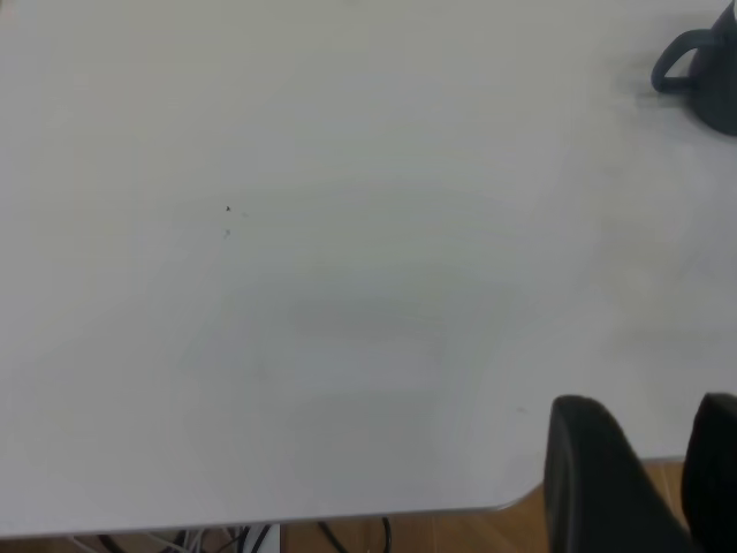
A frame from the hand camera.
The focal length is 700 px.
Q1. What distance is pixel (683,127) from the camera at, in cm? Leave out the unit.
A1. 57.3

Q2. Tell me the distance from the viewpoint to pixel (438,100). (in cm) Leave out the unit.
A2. 59.2

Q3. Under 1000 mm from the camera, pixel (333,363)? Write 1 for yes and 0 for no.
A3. 1

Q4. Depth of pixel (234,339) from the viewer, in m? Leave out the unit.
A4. 0.503

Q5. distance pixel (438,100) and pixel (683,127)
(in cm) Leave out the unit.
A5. 19.8

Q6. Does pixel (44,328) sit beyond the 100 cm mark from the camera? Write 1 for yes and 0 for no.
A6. 0

